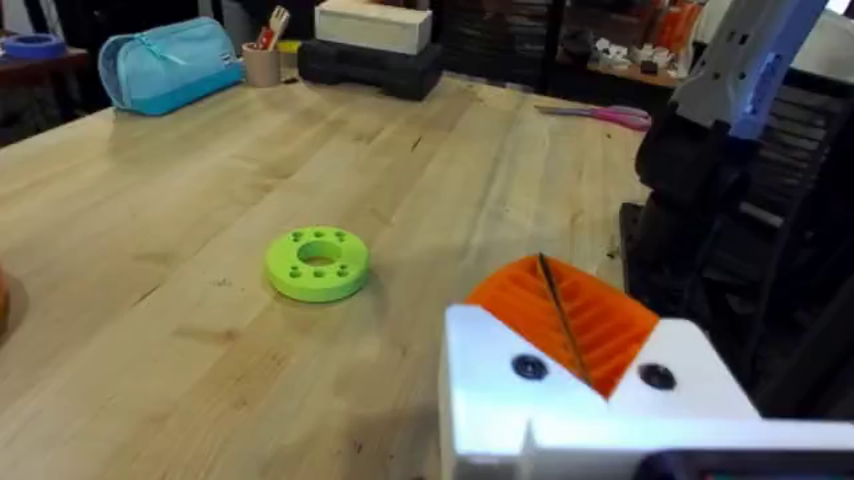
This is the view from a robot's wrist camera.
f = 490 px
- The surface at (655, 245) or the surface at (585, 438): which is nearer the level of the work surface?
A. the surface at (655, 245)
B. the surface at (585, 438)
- A. the surface at (655, 245)
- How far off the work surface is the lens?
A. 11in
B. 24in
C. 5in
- A. 11in
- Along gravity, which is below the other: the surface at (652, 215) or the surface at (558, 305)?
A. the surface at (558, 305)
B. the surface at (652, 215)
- B. the surface at (652, 215)
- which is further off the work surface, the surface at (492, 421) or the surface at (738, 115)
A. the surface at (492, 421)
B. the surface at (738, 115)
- A. the surface at (492, 421)
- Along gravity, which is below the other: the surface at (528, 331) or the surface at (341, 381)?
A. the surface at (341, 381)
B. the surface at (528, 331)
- A. the surface at (341, 381)
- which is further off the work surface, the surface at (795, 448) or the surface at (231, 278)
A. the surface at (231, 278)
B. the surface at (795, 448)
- B. the surface at (795, 448)
